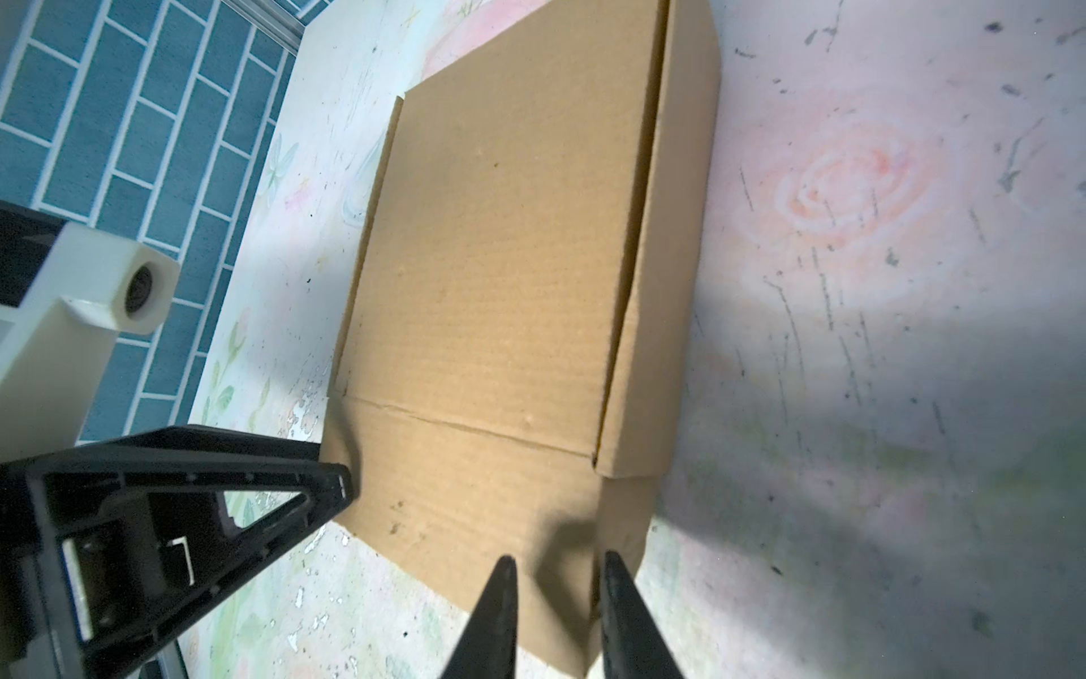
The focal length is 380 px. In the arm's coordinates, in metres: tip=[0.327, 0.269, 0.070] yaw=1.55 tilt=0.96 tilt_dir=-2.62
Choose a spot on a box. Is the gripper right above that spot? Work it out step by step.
Box: pixel (503, 404)
Where the gripper would land: (559, 571)
Error right in the picture ≈ -0.017 m
Error up in the picture ≈ 0.042 m
Picture right, in the arm's axes = (cos(yaw), sin(yaw)) = (cos(1.55), sin(1.55)) = (0.021, 1.000)
Picture up, in the arm's axes = (-sin(yaw), cos(yaw)) = (-1.000, 0.021)
Move = error right × picture right + error up × picture up = -0.017 × (0.021, 1.000) + 0.042 × (-1.000, 0.021) = (-0.042, -0.016) m
New position = tip + move = (0.327, 0.269) + (-0.042, -0.016) = (0.285, 0.253) m
Length of the move = √((-0.042)² + (-0.016)²) = 0.045 m
Lined up (within 0.02 m)? 0.045 ≥ 0.02, so no
